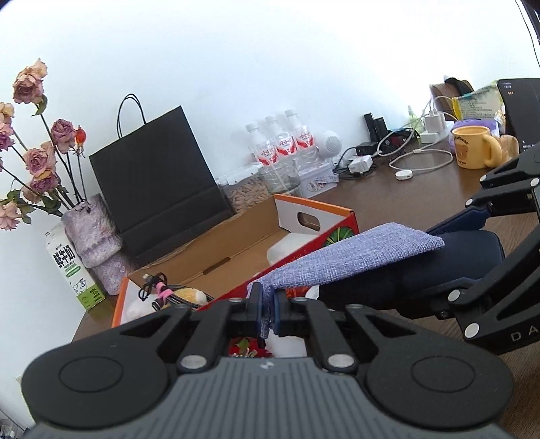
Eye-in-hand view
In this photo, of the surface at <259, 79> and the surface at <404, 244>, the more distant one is the surface at <259, 79>.
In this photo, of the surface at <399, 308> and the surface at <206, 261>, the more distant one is the surface at <206, 261>.
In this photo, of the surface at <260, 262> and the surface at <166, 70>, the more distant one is the surface at <166, 70>.
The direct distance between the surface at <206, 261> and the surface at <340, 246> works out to fourteen inches.
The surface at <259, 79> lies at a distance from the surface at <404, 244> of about twenty-seven inches.
